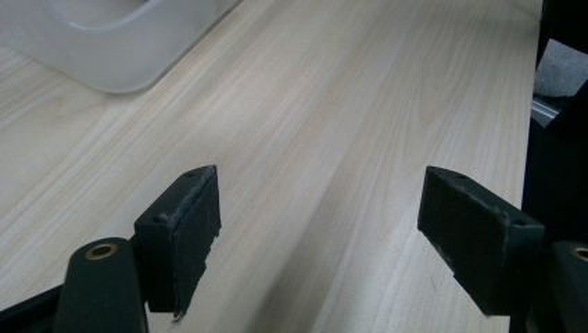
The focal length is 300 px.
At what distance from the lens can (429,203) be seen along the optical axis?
0.09 m

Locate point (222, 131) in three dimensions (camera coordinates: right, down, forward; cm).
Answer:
(-4.1, -2.0, 17.1)

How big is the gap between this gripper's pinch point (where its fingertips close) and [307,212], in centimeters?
4.6

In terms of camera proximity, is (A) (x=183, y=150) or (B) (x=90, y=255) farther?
(A) (x=183, y=150)

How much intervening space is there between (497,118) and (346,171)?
12.6 centimetres

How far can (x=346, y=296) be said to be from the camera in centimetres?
14.0

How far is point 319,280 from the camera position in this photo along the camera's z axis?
14.1cm

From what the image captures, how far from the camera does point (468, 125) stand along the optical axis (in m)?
0.20

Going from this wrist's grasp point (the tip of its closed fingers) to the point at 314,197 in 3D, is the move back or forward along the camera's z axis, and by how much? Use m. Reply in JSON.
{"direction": "forward", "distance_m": 0.047}

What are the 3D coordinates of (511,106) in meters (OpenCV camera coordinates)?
(0.159, -0.045, 0.219)

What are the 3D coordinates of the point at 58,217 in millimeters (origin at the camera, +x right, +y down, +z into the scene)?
(-107, 23, 136)

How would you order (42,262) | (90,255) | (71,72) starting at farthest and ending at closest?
1. (71,72)
2. (42,262)
3. (90,255)

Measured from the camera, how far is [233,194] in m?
0.15

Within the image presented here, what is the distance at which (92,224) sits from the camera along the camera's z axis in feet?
0.45

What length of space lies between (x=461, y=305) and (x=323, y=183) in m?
0.09

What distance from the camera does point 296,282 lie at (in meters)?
0.14

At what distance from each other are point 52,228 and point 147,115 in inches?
2.79

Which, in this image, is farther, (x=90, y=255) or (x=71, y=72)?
(x=71, y=72)

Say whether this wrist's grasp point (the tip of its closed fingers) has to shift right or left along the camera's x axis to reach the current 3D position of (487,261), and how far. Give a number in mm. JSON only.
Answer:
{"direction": "right", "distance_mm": 36}

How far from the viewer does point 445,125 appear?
0.20m

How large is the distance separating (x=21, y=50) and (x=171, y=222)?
18.1cm

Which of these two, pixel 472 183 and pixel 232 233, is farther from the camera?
pixel 232 233

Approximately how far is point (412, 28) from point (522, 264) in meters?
0.23

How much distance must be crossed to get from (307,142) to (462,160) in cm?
9.9

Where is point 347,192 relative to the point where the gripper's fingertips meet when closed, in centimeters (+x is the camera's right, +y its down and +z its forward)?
(2.0, 0.6, 5.2)

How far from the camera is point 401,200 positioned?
0.551 ft

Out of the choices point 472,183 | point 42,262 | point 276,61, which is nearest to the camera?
point 472,183
